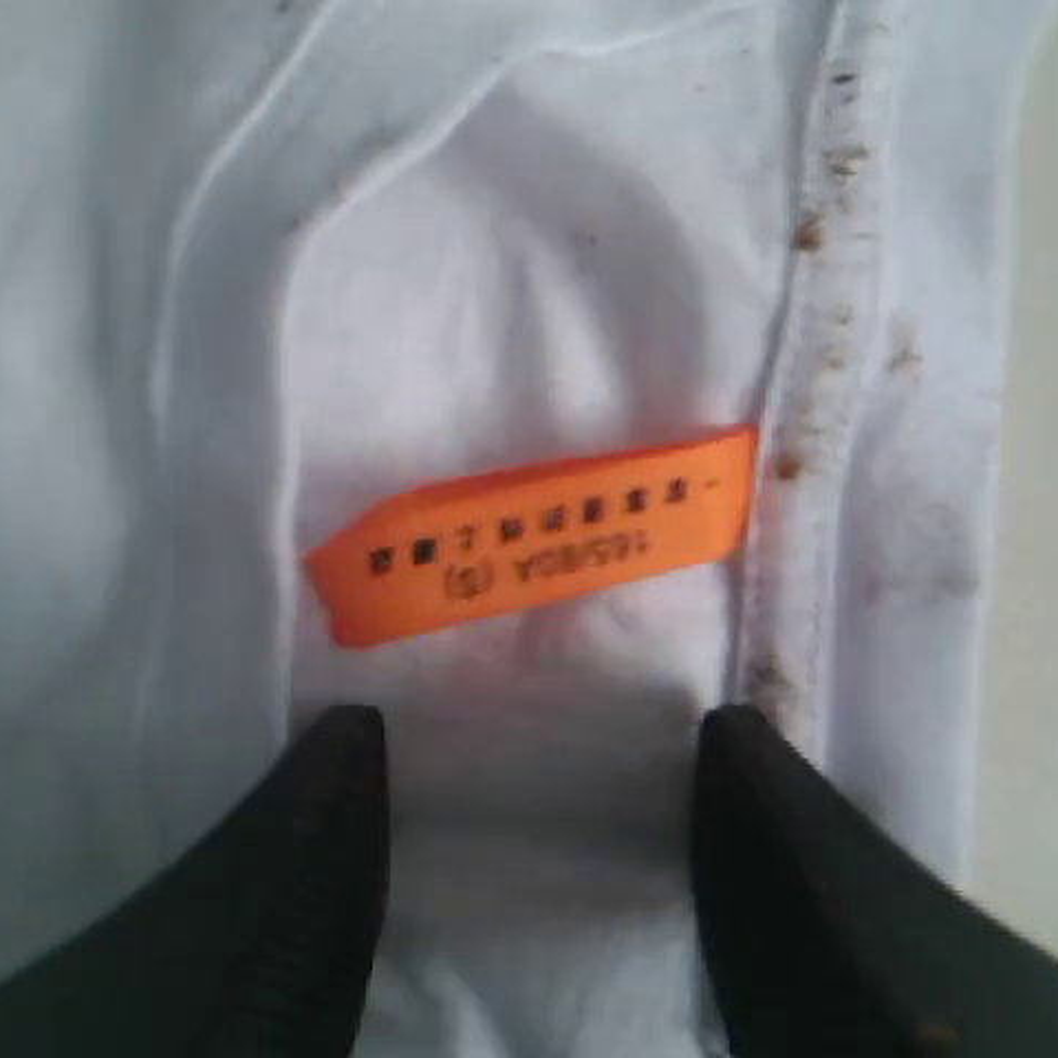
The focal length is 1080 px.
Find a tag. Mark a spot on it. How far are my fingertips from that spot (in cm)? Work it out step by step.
Where the fingertips would meet: at (550, 789), depth ≈ 12.0 cm
Tag: at (530, 534), depth ≈ 11.4 cm
Forward = object depth - fingertip depth = 11.4 - 12.0 = -0.6 cm
Right of the fingertips ≈ -0.2 cm
Down from the fingertips ≈ -2.8 cm
Straight-line distance = √(forward² + right² + down²) = √((-0.6)² + (-0.2)² + (-2.8)²) = 2.9 cm
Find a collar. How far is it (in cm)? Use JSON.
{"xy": [816, 397], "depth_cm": 12.3}
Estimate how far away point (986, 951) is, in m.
0.073
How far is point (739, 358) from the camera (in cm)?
12.2
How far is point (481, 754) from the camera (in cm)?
12.2
